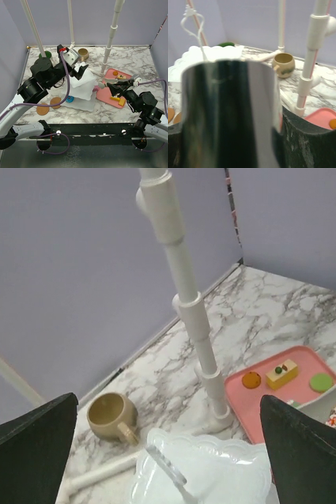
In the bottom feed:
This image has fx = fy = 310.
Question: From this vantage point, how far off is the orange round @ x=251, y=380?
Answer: ~68.5 centimetres

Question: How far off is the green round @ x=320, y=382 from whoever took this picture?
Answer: ~63.4 centimetres

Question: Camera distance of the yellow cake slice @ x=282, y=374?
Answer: ~63.8 centimetres

